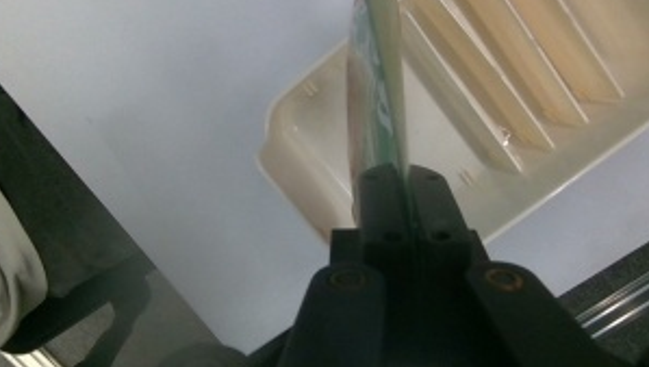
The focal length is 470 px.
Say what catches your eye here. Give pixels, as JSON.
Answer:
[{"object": "pouch", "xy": [376, 79]}, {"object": "shallow tray", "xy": [595, 46]}]

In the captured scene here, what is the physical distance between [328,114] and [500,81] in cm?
12.3

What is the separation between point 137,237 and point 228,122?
12.3 cm

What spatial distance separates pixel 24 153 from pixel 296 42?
336 millimetres

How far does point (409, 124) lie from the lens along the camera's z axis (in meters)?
0.347

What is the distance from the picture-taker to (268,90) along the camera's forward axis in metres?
0.350

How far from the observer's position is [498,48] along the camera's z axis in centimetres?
31.7

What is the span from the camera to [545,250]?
369mm

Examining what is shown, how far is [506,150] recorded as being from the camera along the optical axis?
314 mm

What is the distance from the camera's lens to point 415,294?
0.272 ft

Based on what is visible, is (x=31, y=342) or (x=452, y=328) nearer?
(x=452, y=328)

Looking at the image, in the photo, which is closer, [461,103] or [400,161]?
[400,161]

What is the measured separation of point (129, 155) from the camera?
14.69 inches

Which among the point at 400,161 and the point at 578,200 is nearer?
the point at 400,161

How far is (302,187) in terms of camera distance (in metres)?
0.310

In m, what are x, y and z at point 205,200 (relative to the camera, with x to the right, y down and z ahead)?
(-0.093, 0.013, 0.378)

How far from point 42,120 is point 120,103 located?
2.50 inches

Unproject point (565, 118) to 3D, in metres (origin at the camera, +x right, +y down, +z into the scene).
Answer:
(0.162, -0.044, 0.304)
